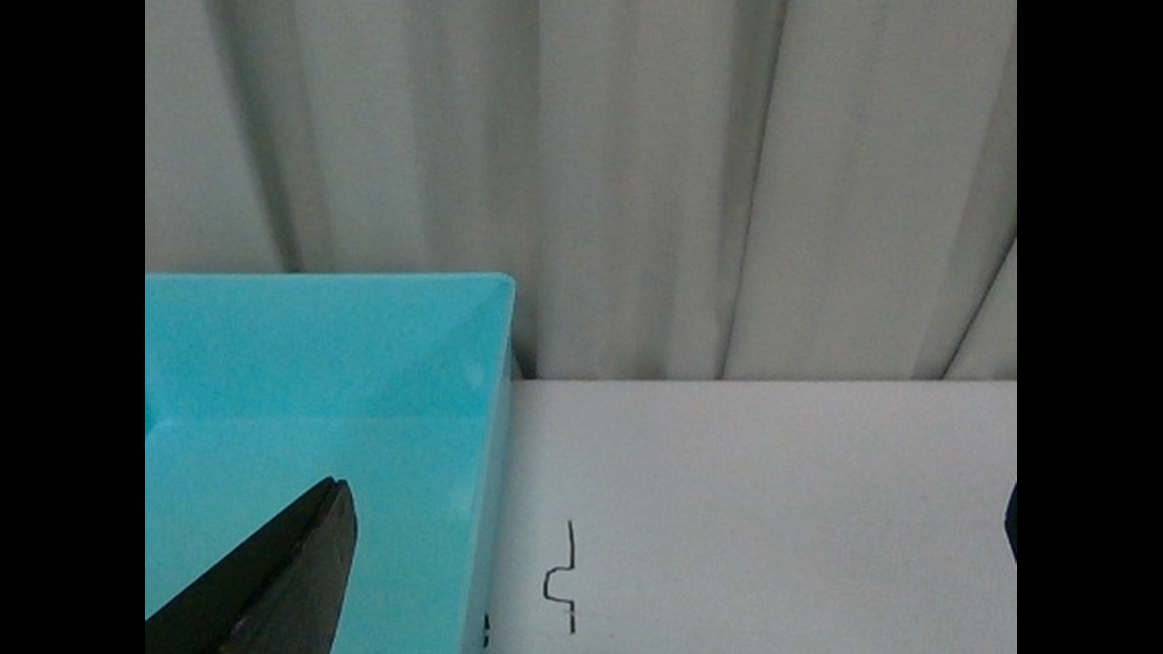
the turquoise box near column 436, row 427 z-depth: 49.8 cm
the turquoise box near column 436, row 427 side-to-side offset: 10.6 cm left
